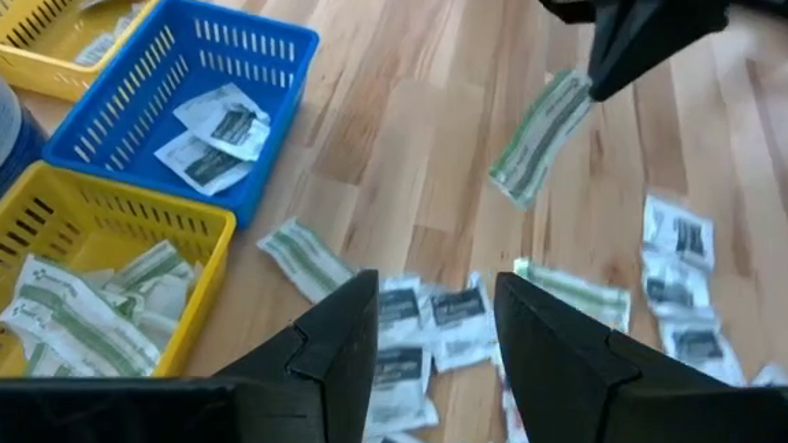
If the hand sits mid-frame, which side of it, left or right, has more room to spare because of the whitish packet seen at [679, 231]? Left.
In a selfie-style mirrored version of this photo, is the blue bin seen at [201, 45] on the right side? Yes.
